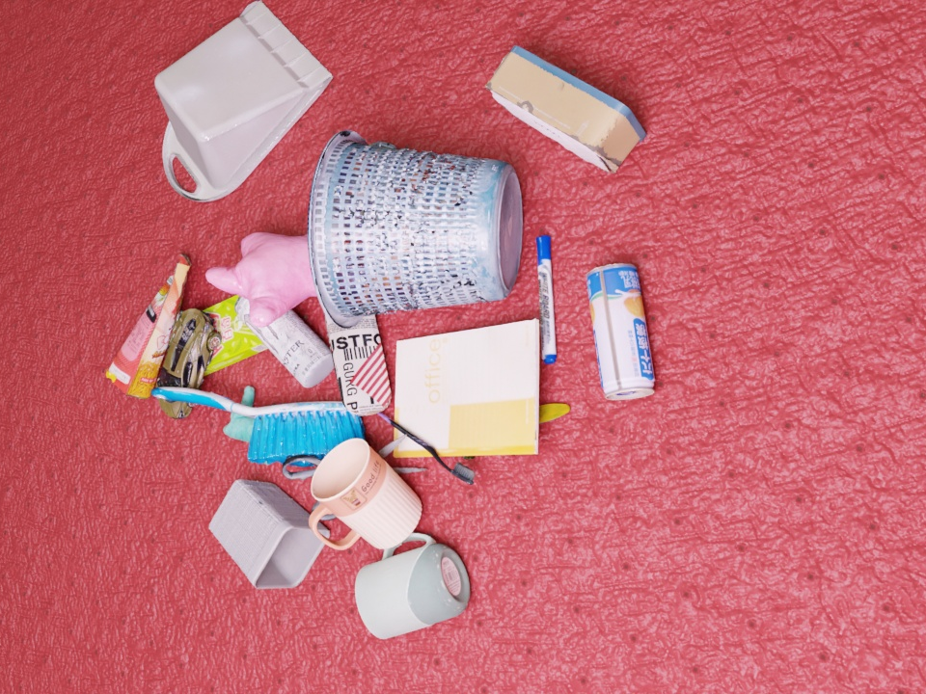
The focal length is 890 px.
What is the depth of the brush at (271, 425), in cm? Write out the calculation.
Opposite edges: (159, 398), (359, 416)
Physical size across the view ≈ 25.6 cm
Size in pixels = √((359 − 159)² + (416 − 398)²) = 201 px
Distance = focal length × physical size ÷ size in pixels = 890 × 25.6 ÷ 201 = 113.4 cm
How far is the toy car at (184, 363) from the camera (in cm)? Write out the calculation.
Opposite edges: (205, 313), (164, 412)
Physical size across the view ≈ 14.7 cm
Size in pixels = √((205 − 164)² + (412 − 313)²) = 107 px
Distance = focal length × physical size ÷ size in pixels = 890 × 14.7 ÷ 107 = 122.3 cm
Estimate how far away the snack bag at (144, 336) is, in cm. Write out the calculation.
Opposite edges: (184, 255), (125, 392)
Physical size across the view ≈ 21.6 cm
Size in pixels = √((184 − 125)² + (392 − 255)²) = 149 px
Distance = focal length × physical size ÷ size in pixels = 890 × 21.6 ÷ 149 = 129.0 cm
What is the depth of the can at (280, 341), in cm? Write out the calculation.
Opposite edges: (239, 297), (321, 381)
Physical size across the view ≈ 15.2 cm
Size in pixels = √((321 − 239)² + (381 − 297)²) = 117 px
Distance = focal length × physical size ÷ size in pixels = 890 × 15.2 ÷ 117 = 115.6 cm
